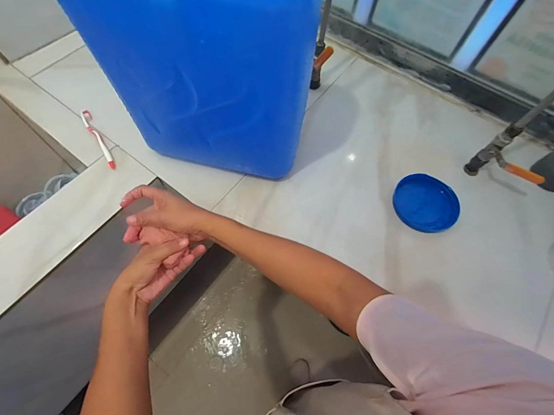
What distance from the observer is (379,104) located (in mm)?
677

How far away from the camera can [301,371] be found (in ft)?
3.94

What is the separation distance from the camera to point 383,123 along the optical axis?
65.2cm

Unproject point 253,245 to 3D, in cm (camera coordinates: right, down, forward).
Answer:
(-3.3, 5.4, 39.3)

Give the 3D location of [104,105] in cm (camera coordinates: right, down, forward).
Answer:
(-42.3, -25.0, 67.8)

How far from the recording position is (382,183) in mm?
580

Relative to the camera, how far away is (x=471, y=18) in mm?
570

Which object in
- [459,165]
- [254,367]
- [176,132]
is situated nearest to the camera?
[176,132]

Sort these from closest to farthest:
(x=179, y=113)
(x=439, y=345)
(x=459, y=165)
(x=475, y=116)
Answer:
(x=439, y=345), (x=179, y=113), (x=459, y=165), (x=475, y=116)

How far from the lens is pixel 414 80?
0.72 meters

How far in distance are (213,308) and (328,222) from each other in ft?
3.15

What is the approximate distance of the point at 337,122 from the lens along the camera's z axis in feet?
2.17

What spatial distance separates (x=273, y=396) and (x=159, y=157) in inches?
44.43

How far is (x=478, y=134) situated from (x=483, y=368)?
661mm

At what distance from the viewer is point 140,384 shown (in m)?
0.33

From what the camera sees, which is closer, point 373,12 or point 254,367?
point 373,12

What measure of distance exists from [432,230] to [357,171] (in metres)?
0.19

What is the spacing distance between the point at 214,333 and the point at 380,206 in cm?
103.4

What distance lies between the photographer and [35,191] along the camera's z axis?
90.5 cm

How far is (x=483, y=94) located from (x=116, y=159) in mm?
859

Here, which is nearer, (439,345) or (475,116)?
(439,345)

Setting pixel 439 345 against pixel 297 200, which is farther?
pixel 297 200

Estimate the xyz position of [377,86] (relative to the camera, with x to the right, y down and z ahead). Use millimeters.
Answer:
(257, -310, 708)
